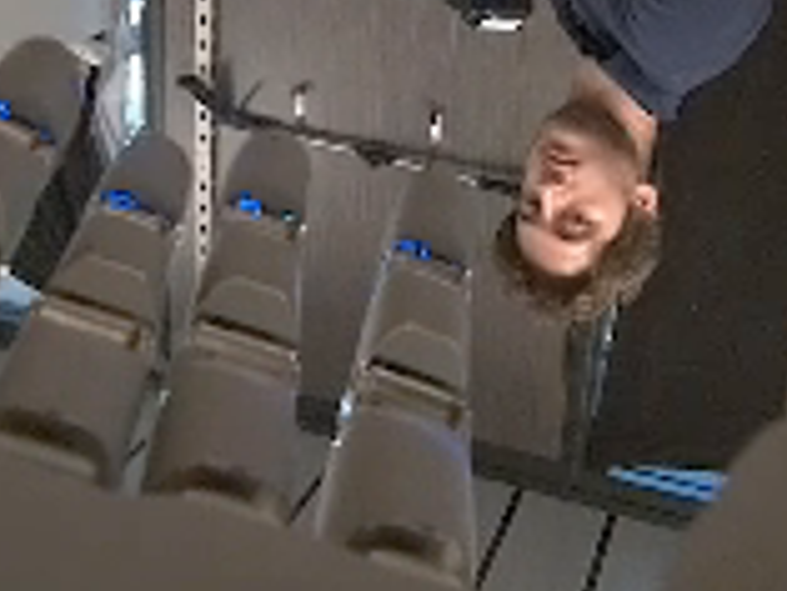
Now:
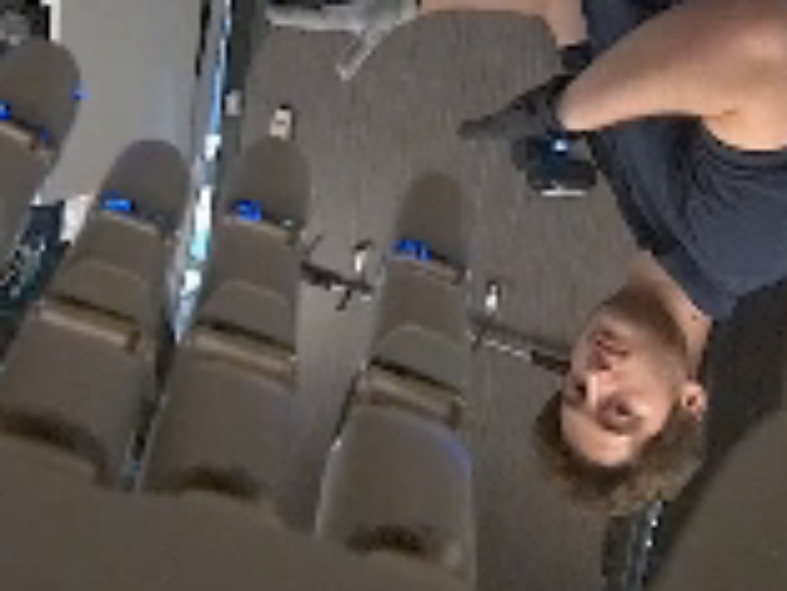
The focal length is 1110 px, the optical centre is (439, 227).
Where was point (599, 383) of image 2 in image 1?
[553, 195]
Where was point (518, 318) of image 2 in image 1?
[465, 144]
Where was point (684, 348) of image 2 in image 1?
[633, 151]
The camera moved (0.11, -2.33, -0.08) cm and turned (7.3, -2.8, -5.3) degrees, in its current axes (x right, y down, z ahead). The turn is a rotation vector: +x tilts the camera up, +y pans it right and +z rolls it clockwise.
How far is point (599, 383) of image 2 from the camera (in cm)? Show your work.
Match in image 1: (553, 195)
Lens distortion: small, but non-square pixels can throw off triangulation
Depth ≈ 141.2 cm
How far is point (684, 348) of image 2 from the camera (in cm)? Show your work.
Match in image 1: (633, 151)
Lens distortion: small, but non-square pixels can throw off triangulation
Depth ≈ 138.4 cm
